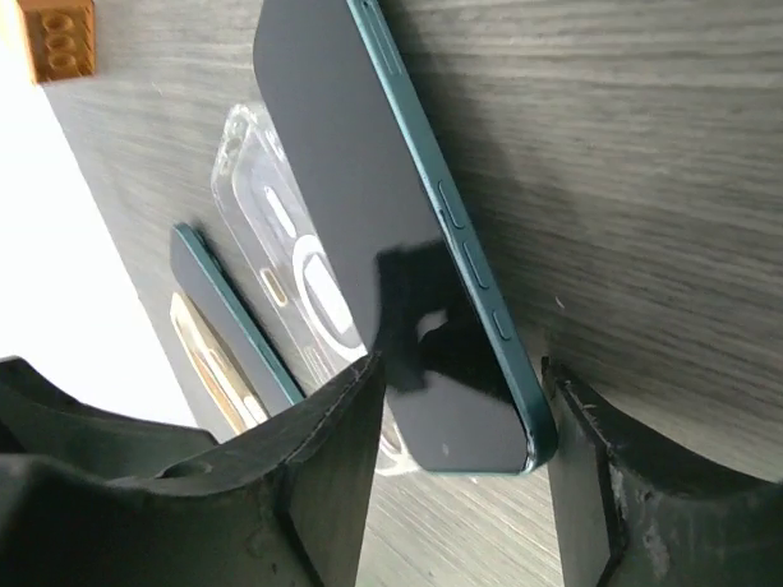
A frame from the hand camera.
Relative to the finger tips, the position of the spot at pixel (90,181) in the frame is higher.
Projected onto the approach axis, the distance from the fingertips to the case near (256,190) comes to 0.10 meters.
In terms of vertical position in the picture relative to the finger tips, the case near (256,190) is further up.
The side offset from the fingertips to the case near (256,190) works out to 0.09 meters left.
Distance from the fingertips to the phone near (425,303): 0.02 meters.
